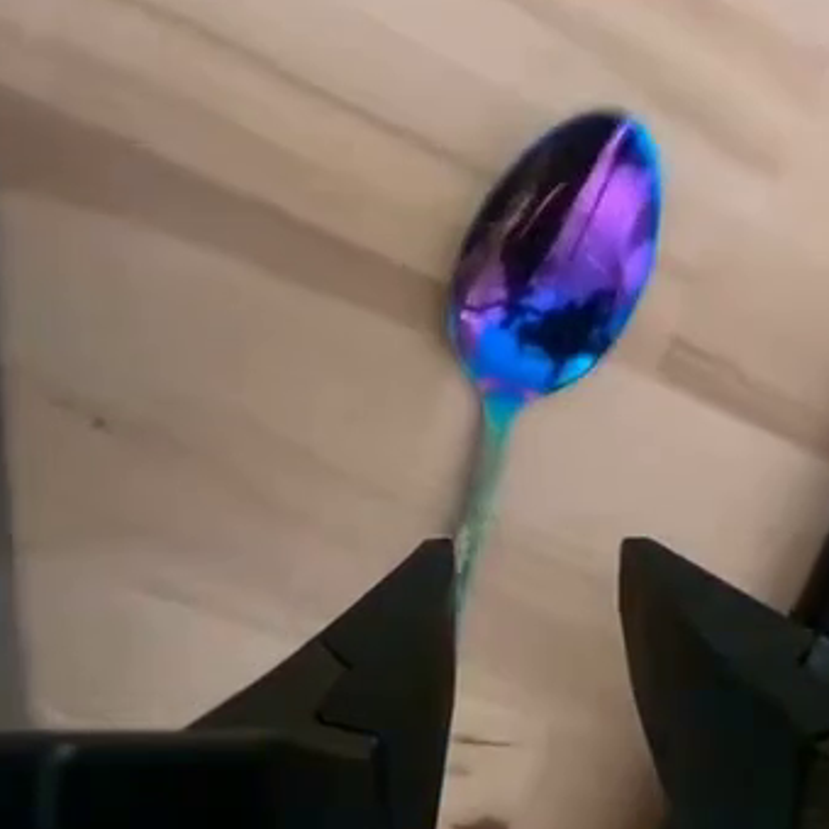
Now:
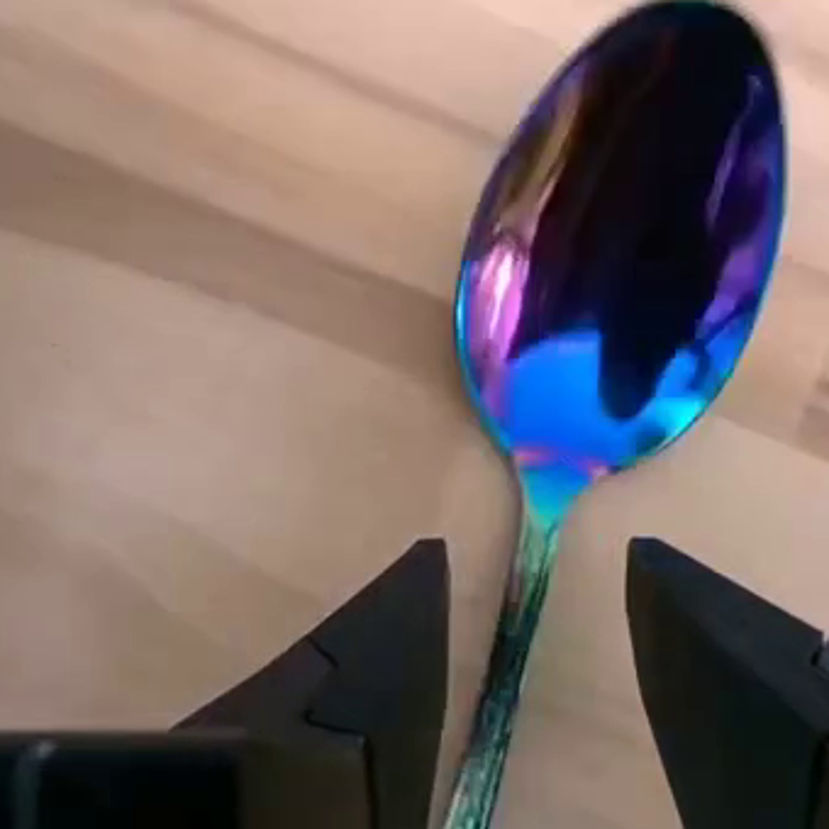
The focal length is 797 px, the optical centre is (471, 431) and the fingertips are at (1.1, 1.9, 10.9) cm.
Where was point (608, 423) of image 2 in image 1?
[542, 370]
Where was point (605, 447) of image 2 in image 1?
[538, 383]
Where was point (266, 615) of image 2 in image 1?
[327, 490]
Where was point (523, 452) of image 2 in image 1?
[485, 385]
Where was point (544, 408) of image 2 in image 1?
[503, 360]
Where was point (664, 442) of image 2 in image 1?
[575, 381]
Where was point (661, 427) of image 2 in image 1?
[574, 372]
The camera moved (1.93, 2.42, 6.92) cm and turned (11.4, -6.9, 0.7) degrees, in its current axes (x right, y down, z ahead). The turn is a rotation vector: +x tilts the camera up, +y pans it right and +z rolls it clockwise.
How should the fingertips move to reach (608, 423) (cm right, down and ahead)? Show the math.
In image 1: (542, 370)
Lens distortion: small
Without the rotation = (542, 370) rotated by (-11.4, 6.9, -0.7) degrees = (641, 528)
Parallax in y = 528 - 423 = 105 px
Pixels from centre = 528 - 431 = 97 px
Depth = (focal length * move down - pixels from centre * move ahead) / parallax = (797 * 2.42 - 97 * 6.92) / 105 = (1928.74 - 671.24) / 105 = 1257.5 / 105 = 12.0 cm
Right of the camera = (x - centre x) * depth / focal length = (608 - 471) * 12.0 / 797 = 2.1 cm
Down from the camera = (y - centre y) * depth / focal length = (423 - 431) * 12.0 / 797 = -0.1 cm
Offset = (right, down, depth) - fingertips = (2.1, -0.1, 12.0) - (1.1, 1.9, 10.9) = (1.0, -2.0, 1.1) cm
Between the fingers? no
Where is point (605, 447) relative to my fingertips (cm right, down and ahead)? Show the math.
In image 1: (538, 383)
Lens distortion: small
Without the rotation = (538, 383) rotated by (-11.4, 6.9, -0.7) degrees = (638, 542)
Parallax in y = 542 - 447 = 95 px
Pixels from centre = 542 - 431 = 111 px
Depth = (focal length * move down - pixels from centre * move ahead) / parallax = (797 * 2.42 - 111 * 6.92) / 95 = (1928.74 - 768.12) / 95 = 1160.62 / 95 = 12.2 cm
Right of the camera = (x - centre x) * depth / focal length = (605 - 471) * 12.2 / 797 = 2.1 cm
Down from the camera = (y - centre y) * depth / focal length = (447 - 431) * 12.2 / 797 = 0.2 cm
Offset = (right, down, depth) - fingertips = (2.1, 0.2, 12.2) - (1.1, 1.9, 10.9) = (1.0, -1.7, 1.3) cm
Between the fingers? no
